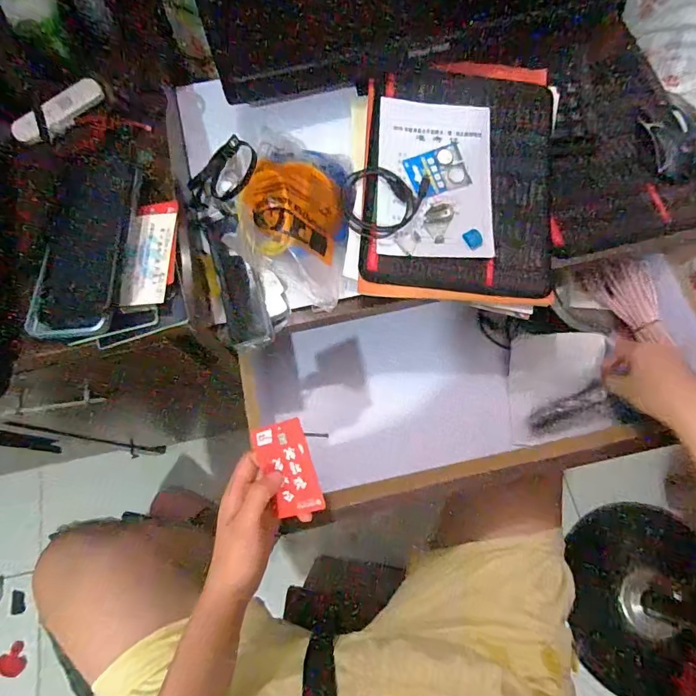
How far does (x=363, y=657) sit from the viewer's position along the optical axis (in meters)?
0.439

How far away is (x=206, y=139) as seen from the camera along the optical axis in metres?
0.507

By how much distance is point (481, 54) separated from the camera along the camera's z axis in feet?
1.606

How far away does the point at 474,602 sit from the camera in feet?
1.622

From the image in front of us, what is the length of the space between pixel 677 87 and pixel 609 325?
1.163 feet

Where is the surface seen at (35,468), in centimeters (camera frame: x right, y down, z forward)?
(-75.0, 28.9, 104.8)

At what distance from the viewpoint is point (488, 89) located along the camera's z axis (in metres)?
0.501

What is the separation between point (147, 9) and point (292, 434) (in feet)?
1.542

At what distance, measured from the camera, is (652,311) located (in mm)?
537

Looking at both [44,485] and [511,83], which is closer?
[511,83]

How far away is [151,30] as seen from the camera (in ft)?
1.526

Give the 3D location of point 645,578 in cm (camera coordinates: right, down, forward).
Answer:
(57.8, 44.7, 87.8)

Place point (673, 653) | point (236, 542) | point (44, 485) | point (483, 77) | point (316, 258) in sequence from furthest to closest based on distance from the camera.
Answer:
point (44, 485), point (673, 653), point (483, 77), point (316, 258), point (236, 542)

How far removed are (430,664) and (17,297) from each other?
53.3cm

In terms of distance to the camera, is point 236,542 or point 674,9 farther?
point 674,9

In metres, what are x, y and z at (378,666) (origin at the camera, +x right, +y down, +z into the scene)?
(0.029, 0.305, 0.431)

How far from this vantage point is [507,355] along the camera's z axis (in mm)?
583

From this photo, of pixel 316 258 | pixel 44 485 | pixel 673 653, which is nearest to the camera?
pixel 316 258

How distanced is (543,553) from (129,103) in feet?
2.227

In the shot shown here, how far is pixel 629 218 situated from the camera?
1.713 ft

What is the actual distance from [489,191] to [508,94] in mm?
125

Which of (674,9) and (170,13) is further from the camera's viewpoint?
(674,9)

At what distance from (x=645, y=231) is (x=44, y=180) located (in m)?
0.658
